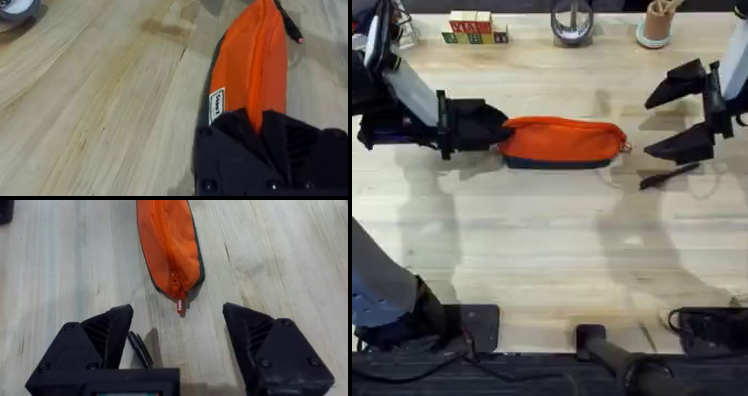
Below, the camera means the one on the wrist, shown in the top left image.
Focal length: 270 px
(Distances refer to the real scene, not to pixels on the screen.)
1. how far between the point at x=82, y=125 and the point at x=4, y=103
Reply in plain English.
Straight-line distance, the point at x=82, y=125 to the point at x=4, y=103: 83 millimeters.
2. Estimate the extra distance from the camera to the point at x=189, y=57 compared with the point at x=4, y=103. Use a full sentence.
Depth-wise, the point at x=189, y=57 exceeds the point at x=4, y=103 by 77 millimeters.
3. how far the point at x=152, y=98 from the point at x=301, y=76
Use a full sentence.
A string stretched from the point at x=152, y=98 to the point at x=301, y=76 would measure 206 millimeters.
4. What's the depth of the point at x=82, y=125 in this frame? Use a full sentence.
In this image, the depth of the point at x=82, y=125 is roughly 267 millimeters.
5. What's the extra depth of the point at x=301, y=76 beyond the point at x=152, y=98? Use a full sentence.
Depth-wise, the point at x=301, y=76 exceeds the point at x=152, y=98 by 52 millimeters.
